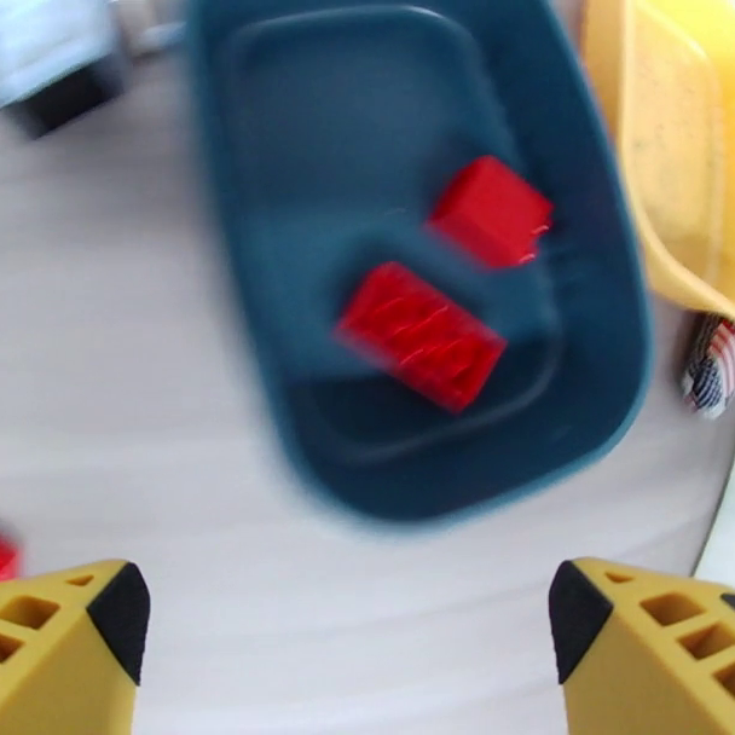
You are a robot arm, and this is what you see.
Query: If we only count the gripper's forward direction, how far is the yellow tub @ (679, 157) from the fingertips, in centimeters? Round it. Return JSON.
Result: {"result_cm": 23}
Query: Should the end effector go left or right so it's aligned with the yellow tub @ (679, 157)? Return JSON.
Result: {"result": "right"}
